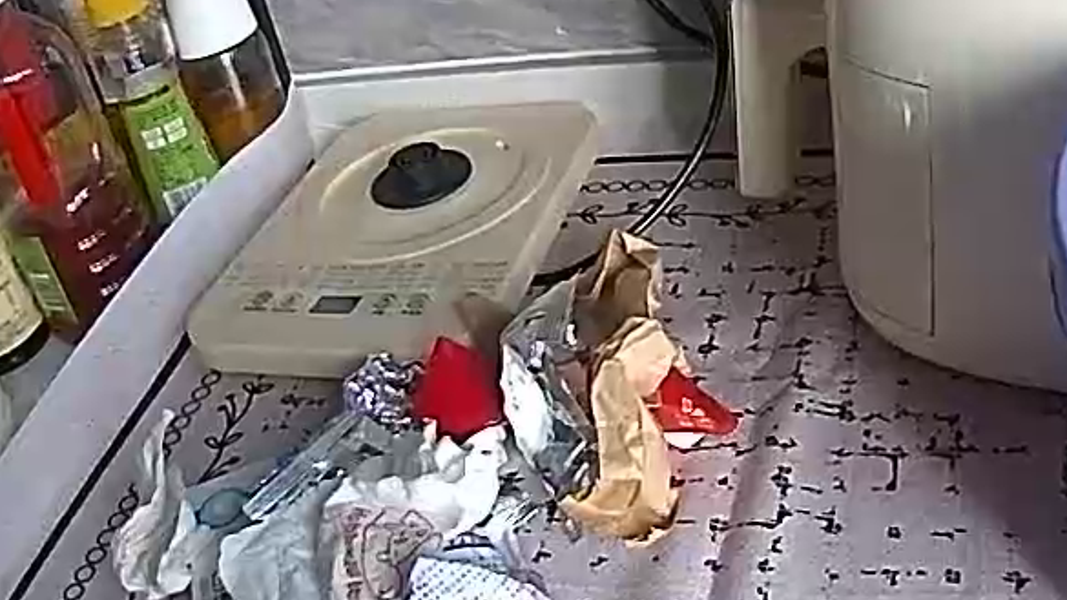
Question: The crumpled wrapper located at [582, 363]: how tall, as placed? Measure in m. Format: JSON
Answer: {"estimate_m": 0.078}

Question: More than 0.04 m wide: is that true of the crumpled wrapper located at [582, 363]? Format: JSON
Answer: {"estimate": true}

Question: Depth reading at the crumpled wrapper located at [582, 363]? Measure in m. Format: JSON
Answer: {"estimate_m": 0.399}

